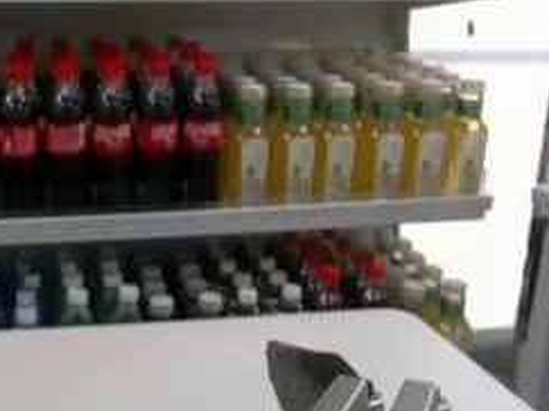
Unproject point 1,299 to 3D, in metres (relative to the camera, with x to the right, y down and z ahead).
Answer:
(-0.454, 0.157, 1.189)

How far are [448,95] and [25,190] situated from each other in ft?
2.252

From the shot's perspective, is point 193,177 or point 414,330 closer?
point 414,330

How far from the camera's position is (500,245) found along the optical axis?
2.016 m

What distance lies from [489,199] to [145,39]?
0.659 metres

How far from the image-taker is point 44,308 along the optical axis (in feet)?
3.892

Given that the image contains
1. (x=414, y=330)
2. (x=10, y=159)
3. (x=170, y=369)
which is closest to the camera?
(x=170, y=369)

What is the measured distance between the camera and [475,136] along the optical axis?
1.303 meters

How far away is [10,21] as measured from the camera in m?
1.294

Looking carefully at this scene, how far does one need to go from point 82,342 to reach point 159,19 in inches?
36.77

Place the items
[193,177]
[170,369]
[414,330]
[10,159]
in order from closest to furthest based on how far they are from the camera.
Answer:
[170,369]
[414,330]
[10,159]
[193,177]

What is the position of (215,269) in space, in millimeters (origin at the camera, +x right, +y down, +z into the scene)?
(-109, 114, 1347)

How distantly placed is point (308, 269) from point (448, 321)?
250 millimetres

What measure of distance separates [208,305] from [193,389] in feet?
2.225

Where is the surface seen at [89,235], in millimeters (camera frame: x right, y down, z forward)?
(-281, 46, 1110)

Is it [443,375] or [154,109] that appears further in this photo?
[154,109]

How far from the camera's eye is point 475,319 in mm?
2038

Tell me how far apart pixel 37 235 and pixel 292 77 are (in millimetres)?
496

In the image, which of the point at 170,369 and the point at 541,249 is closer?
the point at 170,369

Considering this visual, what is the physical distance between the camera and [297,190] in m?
1.226

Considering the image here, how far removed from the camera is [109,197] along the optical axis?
1.135 metres

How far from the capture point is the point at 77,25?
4.405 ft

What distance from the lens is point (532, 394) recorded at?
1216 millimetres
